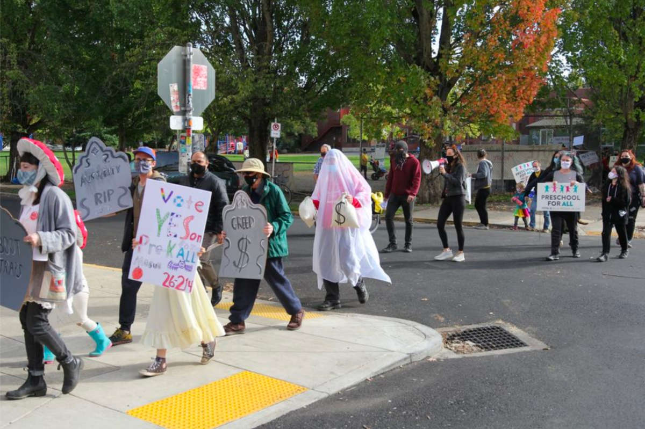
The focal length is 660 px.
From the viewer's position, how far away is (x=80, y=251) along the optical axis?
206 inches

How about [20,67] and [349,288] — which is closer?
[349,288]

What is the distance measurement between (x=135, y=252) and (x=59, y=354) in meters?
0.99

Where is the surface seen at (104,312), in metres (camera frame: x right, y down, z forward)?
(-2.47, 1.11, 7.50)

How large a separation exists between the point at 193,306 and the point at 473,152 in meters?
19.6

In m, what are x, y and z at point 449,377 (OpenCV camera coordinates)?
(1.05, 1.36, 5.53)

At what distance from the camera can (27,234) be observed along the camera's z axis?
4676mm

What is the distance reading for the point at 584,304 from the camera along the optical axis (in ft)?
26.0

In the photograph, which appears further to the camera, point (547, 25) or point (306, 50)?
point (306, 50)

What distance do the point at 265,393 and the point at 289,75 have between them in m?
17.5

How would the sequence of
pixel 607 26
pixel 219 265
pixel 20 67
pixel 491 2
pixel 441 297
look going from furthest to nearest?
pixel 20 67, pixel 607 26, pixel 491 2, pixel 219 265, pixel 441 297

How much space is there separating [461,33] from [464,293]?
12822 mm

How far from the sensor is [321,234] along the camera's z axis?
7754mm

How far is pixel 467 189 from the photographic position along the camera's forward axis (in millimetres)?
11953

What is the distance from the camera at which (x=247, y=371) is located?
550 centimetres

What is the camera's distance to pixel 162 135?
29078 mm

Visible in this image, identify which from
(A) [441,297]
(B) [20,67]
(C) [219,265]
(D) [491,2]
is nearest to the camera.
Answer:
(A) [441,297]

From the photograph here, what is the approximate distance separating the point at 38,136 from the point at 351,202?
95.6 ft

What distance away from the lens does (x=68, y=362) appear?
4.83 meters

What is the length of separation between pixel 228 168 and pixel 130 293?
1530cm

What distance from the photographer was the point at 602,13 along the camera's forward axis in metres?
20.3

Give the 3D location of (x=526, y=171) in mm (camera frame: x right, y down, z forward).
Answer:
(4861, -1025, 15820)

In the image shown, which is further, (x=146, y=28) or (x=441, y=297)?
(x=146, y=28)
